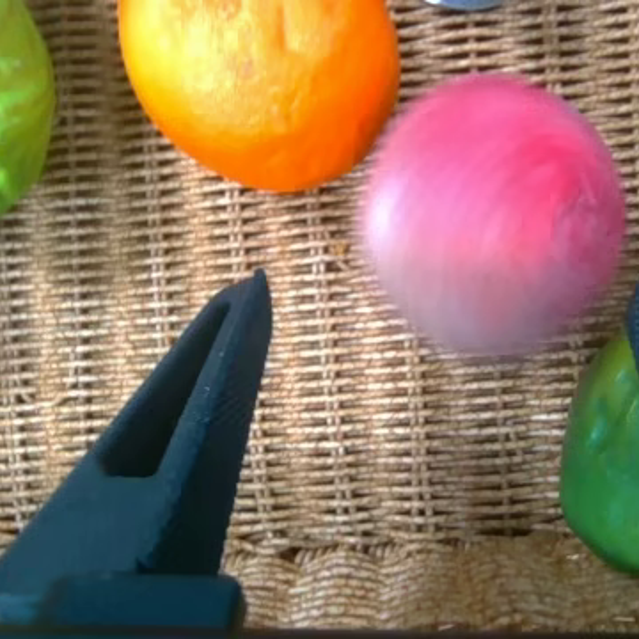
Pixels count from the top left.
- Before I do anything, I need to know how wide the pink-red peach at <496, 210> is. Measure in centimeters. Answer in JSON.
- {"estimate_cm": 6.8}
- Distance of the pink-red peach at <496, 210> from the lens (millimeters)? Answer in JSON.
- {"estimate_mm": 135}
